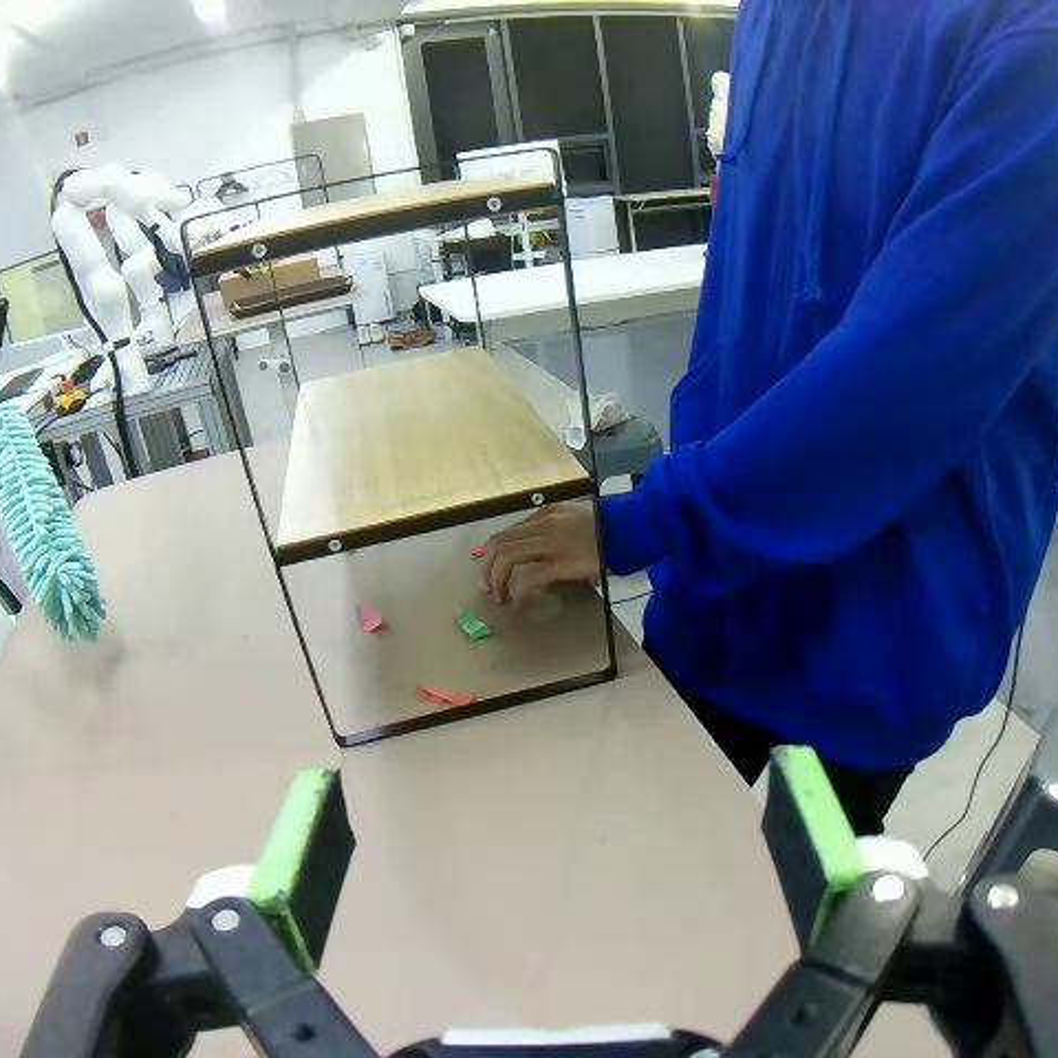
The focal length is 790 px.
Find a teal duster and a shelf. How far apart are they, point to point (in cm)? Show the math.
Teal duster: pixel (34, 519), depth ≈ 64.7 cm
Shelf: pixel (402, 441), depth ≈ 59.7 cm
Offset in the image plane ≈ 37.1 cm
Depth offset = 64.7 - 59.7 = 5.0 cm
Straight-line distance = √(offset in the image plane² + depth offset²) = √(37.1² + 5.0²) = 37.4 cm
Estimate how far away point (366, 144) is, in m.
5.76
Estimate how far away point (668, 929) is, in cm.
37.9
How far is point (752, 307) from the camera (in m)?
0.56
